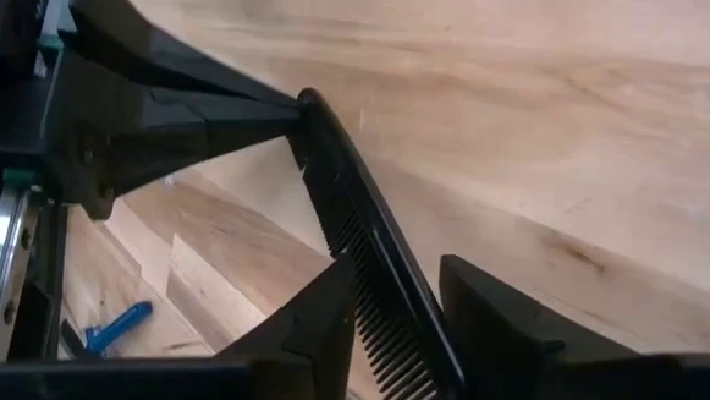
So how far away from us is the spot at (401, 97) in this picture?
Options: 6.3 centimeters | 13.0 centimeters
13.0 centimeters
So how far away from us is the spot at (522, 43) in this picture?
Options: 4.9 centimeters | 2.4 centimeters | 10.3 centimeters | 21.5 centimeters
10.3 centimeters
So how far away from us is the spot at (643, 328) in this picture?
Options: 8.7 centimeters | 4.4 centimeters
8.7 centimeters
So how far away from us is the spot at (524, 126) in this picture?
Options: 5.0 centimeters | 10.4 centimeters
10.4 centimeters
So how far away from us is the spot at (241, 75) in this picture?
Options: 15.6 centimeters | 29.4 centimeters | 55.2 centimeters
15.6 centimeters
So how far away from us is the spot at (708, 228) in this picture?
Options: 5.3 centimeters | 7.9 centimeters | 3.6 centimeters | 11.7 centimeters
7.9 centimeters
